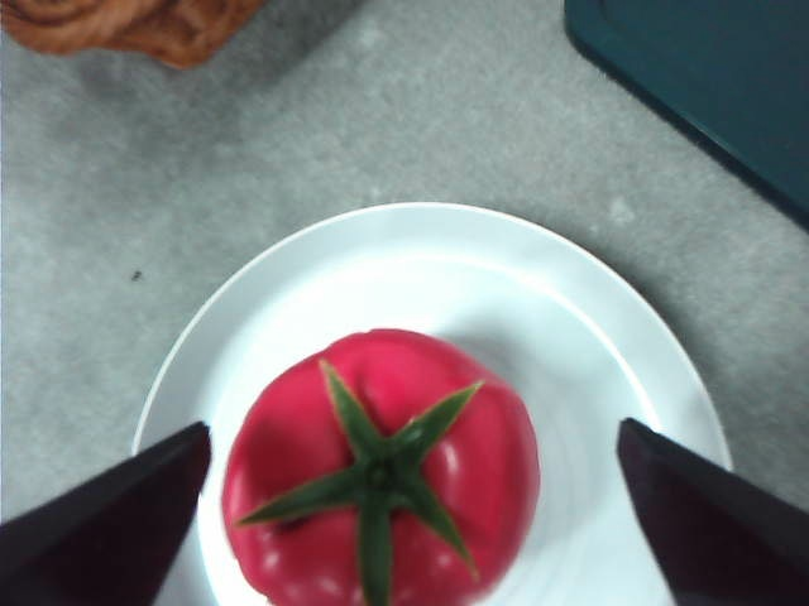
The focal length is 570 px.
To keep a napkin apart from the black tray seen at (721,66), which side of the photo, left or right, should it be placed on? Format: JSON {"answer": "left"}
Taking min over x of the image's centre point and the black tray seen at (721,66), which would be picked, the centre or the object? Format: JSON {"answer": "the centre"}
